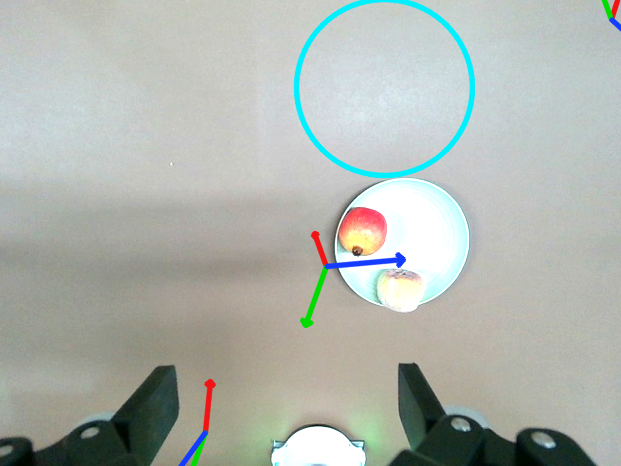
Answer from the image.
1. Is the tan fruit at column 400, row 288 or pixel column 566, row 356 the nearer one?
Closer: the tan fruit at column 400, row 288
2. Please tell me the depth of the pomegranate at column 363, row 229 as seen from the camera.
554 millimetres or so.
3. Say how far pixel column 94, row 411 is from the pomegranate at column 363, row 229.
646 millimetres
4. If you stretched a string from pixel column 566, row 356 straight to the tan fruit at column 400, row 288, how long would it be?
Just about 370 millimetres.
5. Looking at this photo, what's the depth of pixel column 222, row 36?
It's roughly 575 millimetres from the lens.
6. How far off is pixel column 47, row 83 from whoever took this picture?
Pixel column 47, row 83 sits about 597 millimetres away.
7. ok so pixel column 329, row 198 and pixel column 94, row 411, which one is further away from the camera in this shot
Pixel column 94, row 411 sits farther back.
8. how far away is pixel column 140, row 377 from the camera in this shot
Looks like 715 millimetres.
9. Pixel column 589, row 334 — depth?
Approximately 675 millimetres.
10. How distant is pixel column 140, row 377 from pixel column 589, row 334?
I'd say 839 millimetres.
